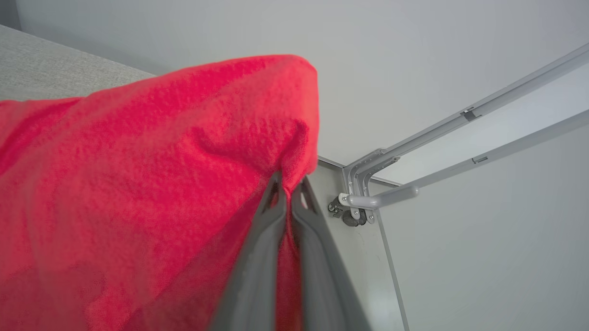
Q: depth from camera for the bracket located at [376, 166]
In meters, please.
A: 0.808 m
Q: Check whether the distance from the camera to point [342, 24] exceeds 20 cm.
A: yes
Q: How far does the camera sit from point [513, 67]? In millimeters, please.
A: 503 mm
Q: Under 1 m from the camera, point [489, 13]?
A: yes
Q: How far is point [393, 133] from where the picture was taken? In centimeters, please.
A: 73.6 cm
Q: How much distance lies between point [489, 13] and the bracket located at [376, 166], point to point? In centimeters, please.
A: 49.0 cm
